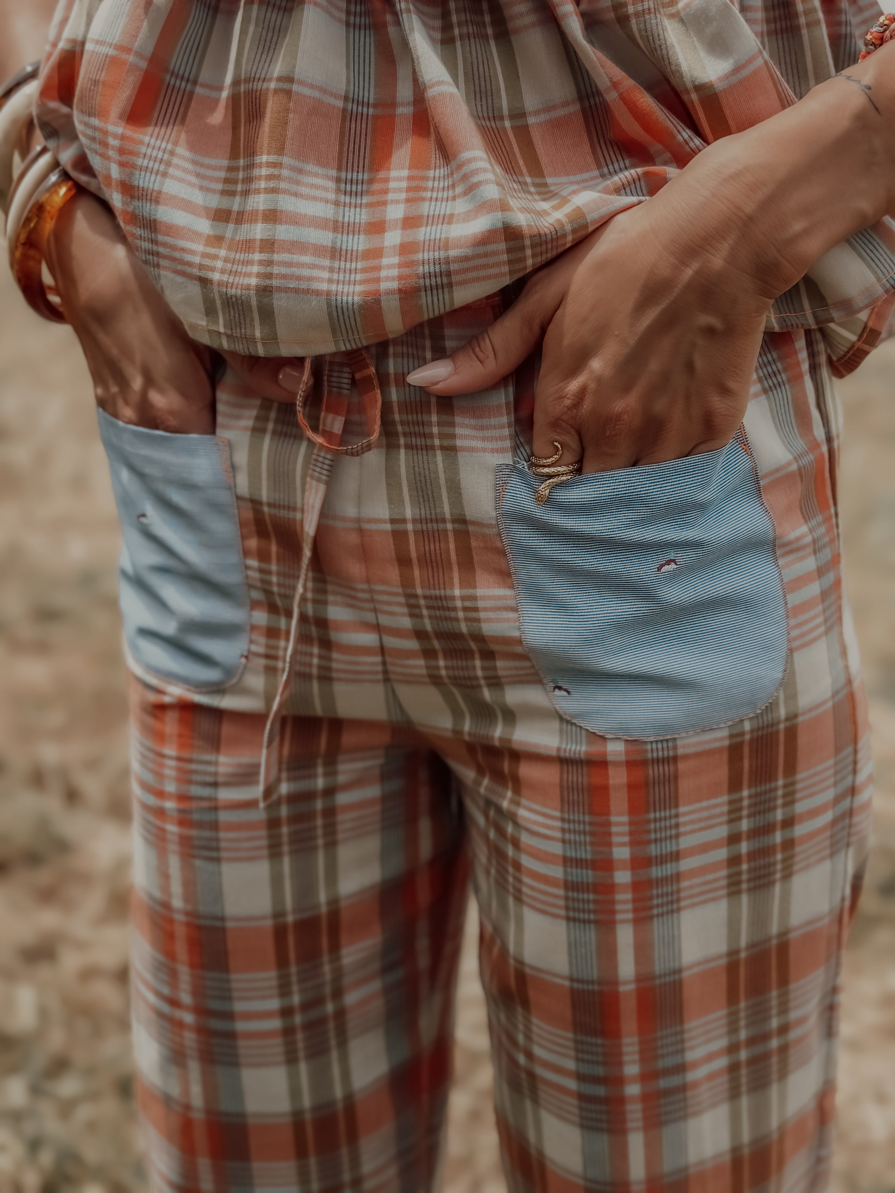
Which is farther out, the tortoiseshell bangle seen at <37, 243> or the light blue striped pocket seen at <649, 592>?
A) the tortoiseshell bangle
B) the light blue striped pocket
A
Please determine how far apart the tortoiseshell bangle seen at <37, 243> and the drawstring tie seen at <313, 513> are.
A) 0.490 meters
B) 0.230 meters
B
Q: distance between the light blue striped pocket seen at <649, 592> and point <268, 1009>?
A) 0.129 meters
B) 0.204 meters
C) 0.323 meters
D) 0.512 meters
C
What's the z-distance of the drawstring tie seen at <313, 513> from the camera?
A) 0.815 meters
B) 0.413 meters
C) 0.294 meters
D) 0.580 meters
A
